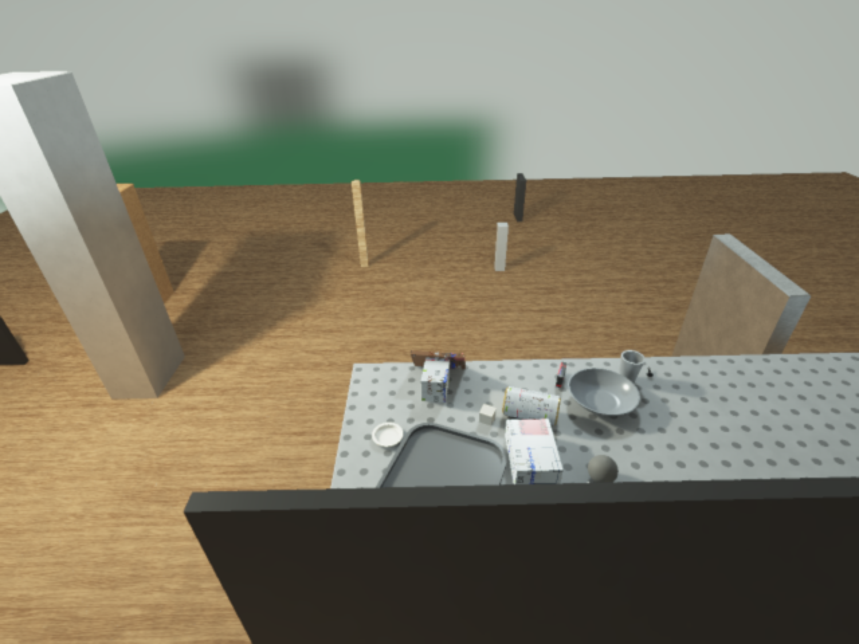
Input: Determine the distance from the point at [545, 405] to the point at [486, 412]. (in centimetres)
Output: 13.1 centimetres
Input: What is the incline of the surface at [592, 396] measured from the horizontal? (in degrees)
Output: 1 deg
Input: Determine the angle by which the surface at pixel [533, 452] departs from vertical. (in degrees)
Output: 90 deg
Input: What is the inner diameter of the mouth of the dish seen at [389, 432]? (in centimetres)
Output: 5.7 centimetres
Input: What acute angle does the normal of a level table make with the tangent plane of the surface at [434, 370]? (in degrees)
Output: 90 deg
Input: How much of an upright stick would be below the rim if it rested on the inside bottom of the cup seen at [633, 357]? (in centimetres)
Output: 7.0 centimetres
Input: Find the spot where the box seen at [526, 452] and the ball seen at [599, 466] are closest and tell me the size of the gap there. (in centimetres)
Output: 5.7 centimetres
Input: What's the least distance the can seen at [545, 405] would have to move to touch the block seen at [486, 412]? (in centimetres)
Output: 1.4 centimetres
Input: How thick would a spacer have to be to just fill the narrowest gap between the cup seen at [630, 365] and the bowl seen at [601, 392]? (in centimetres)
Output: 1.1 centimetres
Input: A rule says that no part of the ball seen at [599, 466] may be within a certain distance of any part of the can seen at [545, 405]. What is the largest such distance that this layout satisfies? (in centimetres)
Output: 11.4 centimetres
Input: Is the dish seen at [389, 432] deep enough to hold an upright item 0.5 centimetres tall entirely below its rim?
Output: Yes
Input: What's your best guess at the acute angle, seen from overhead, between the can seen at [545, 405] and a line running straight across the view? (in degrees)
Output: 18 deg
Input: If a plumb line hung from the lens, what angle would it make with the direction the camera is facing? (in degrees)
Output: 56 deg
